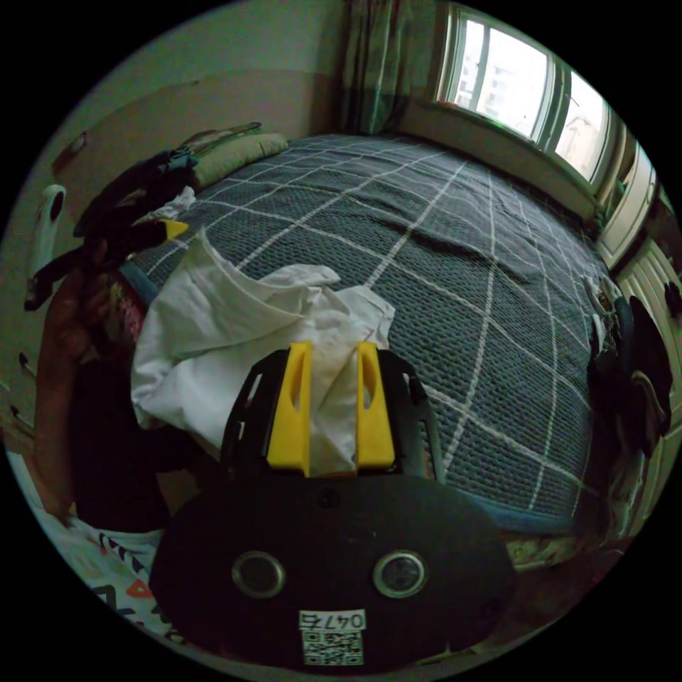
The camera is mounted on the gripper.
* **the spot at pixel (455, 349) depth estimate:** 245 millimetres.
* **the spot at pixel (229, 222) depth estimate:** 348 millimetres.
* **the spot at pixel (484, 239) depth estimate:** 397 millimetres.
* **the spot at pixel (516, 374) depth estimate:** 240 millimetres.
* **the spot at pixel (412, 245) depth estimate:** 339 millimetres.
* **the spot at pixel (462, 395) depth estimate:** 217 millimetres.
